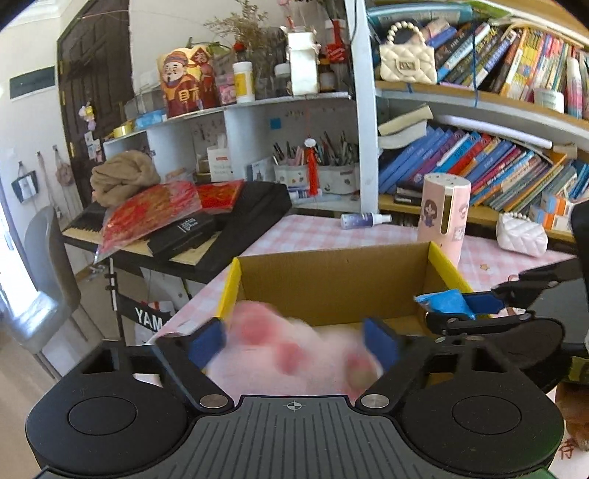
Measured from the camera, pixel [498, 82] is 40.5 cm away.
Out of pixel [489, 211] and pixel [325, 214], closest to the camera is pixel [489, 211].
Of pixel [124, 371] and pixel [313, 233], the camera is closer to pixel [124, 371].
Out of pixel [275, 398] and pixel [383, 191], the one further from the camera is pixel [383, 191].
